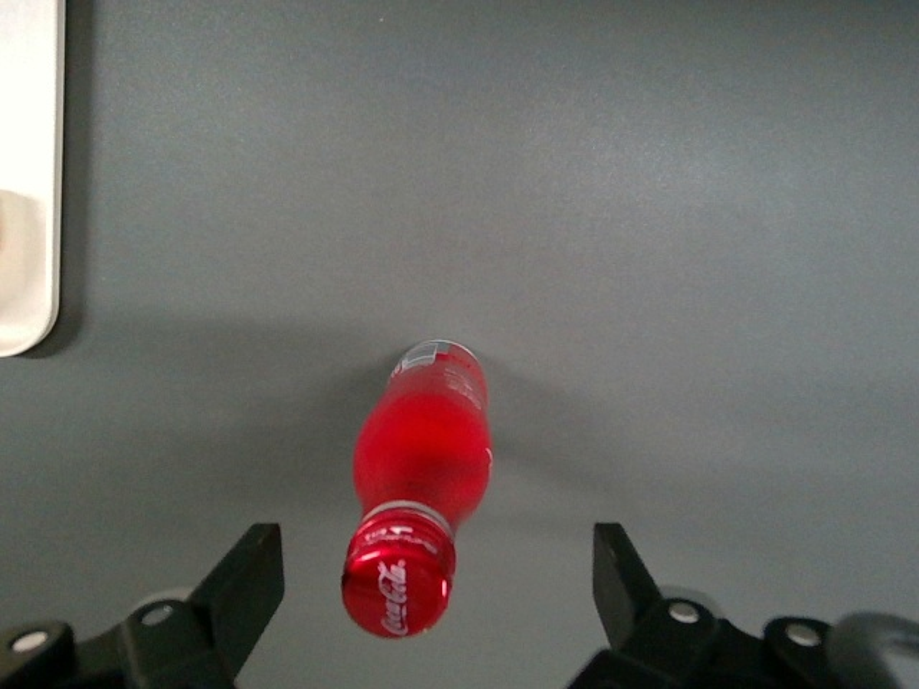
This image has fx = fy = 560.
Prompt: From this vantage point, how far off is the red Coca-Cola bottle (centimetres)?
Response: The camera is 16.9 centimetres from the red Coca-Cola bottle.

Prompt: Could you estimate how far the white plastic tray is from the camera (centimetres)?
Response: 26.4 centimetres from the camera.

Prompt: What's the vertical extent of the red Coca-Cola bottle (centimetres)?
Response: Its top is 18.8 centimetres up.

